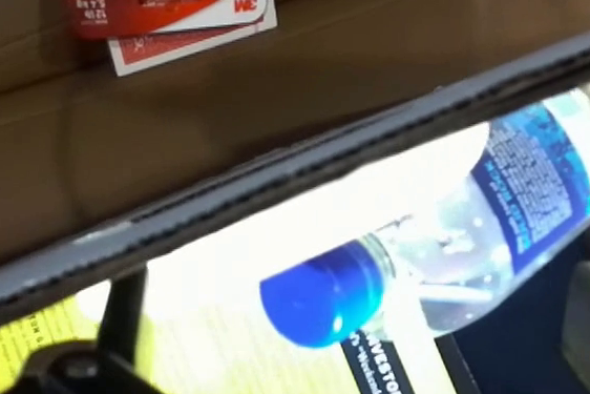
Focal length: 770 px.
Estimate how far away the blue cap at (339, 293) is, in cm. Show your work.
Real size ≈ 3.3 cm
Edge pixels: (272, 323), (383, 274)
Size in pixels = sqrt((383 - 272)^2 + (323 - 274)^2) = 121 px
Distance from the camera = focal length * real size / size in pixels = 770 * 3.3 / 121 = 21.0 cm
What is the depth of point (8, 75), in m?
0.397
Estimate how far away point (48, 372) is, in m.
0.115
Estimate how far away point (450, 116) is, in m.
0.125
